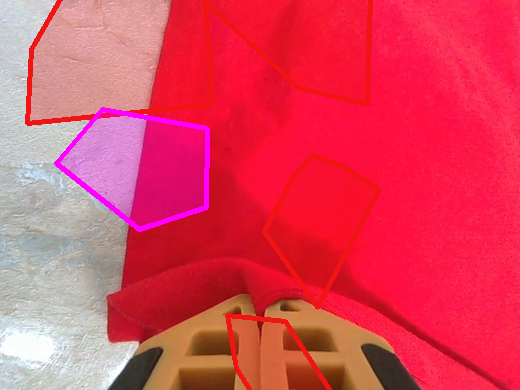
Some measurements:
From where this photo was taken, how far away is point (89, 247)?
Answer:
Roughly 13.9 cm.
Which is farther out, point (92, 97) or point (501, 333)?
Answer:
Point (501, 333).
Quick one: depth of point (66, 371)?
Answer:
Roughly 13.3 cm.
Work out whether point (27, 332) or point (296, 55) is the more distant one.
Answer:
Point (296, 55).
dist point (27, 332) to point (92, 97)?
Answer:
Roughly 10.4 cm.
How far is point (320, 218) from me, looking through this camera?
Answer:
Roughly 16.6 cm.
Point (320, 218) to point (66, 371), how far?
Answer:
Roughly 13.4 cm.
